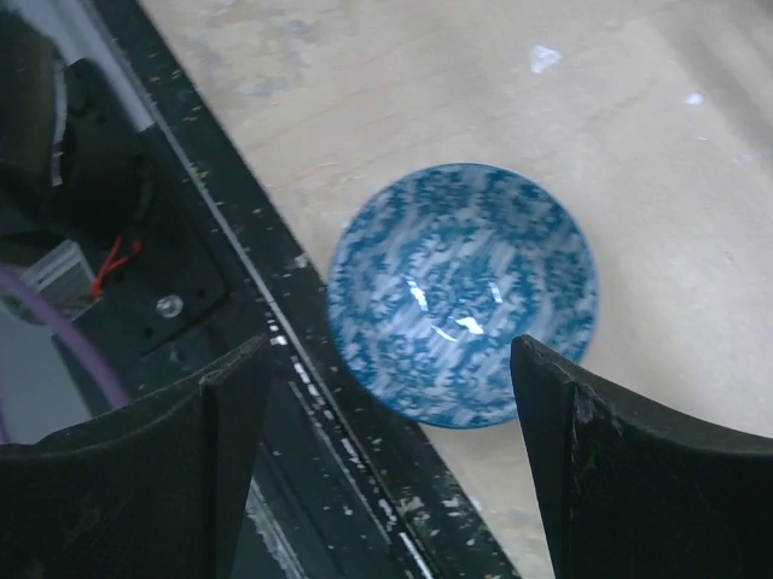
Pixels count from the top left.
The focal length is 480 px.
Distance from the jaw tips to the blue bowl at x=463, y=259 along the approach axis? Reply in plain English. About 93mm along the axis.
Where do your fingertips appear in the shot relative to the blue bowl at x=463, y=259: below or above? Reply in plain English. In the shot, the fingertips are below the blue bowl at x=463, y=259.
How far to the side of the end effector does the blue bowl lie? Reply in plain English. My estimate is 38mm to the right.
